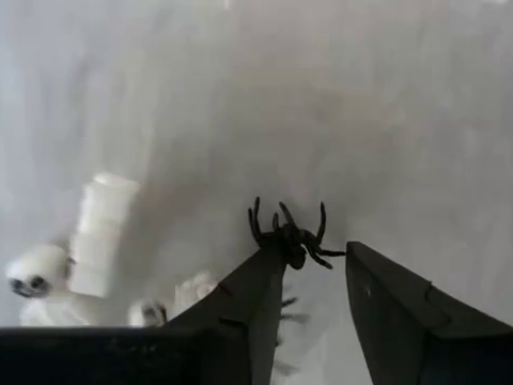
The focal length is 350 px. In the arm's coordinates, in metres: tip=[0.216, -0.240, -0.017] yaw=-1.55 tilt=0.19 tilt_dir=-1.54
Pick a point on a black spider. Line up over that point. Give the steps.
Black spider: at (289, 233)
Where the gripper would land: (312, 256)
Gap right in the picture ≈ -0.011 m
Gap up in the picture ≈ 0.016 m
Picture right, in the arm's axes = (cos(yaw), sin(yaw)) = (cos(-1.55), sin(-1.55)) = (0.021, -1.000)
Picture up, in the arm's axes = (-sin(yaw), cos(yaw)) = (1.000, 0.021)
Move = gap right * picture right + gap up * picture up = -0.011 * (0.021, -1.000) + 0.016 * (1.000, 0.021) = (0.016, 0.011) m
New position = tip + move = (0.216, -0.240) + (0.016, 0.011) = (0.232, -0.229) m
Length of the move = sqrt(0.016^2 + 0.011^2) = 0.019 m
Lined up to begin with (within 0.02 m)? 0.019 < 0.02, so yes
